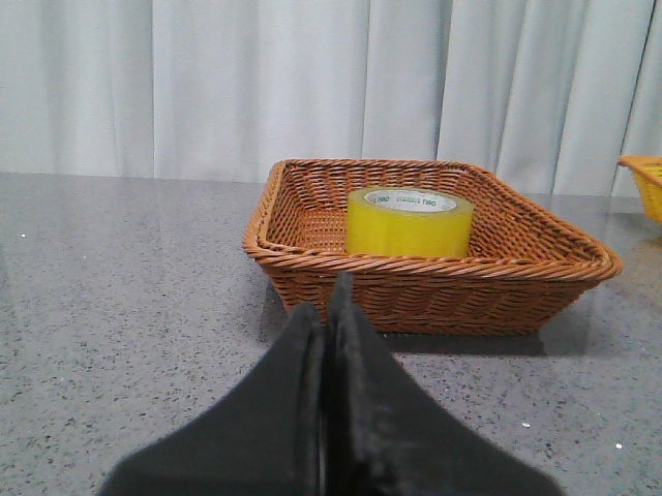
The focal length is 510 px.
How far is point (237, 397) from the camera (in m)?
0.074
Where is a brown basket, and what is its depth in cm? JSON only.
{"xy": [530, 264], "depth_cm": 30.6}
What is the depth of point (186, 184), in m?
0.766
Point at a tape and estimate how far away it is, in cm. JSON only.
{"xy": [391, 221], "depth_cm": 41.0}
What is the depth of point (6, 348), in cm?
31.8
